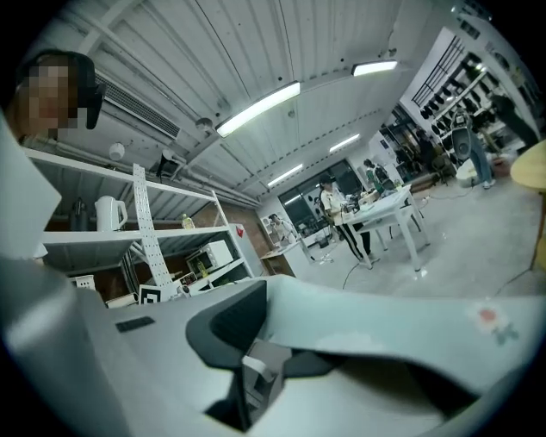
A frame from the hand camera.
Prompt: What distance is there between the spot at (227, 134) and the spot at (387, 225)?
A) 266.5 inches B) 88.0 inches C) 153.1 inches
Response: B

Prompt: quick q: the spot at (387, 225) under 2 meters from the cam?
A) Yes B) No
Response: A

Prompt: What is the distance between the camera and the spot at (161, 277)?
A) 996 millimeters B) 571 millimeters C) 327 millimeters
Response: B

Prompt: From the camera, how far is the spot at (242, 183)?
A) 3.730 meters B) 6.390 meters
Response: A

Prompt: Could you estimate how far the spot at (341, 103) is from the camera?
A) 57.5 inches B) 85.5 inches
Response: B

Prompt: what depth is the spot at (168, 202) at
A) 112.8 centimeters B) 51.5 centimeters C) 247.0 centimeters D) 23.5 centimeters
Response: A

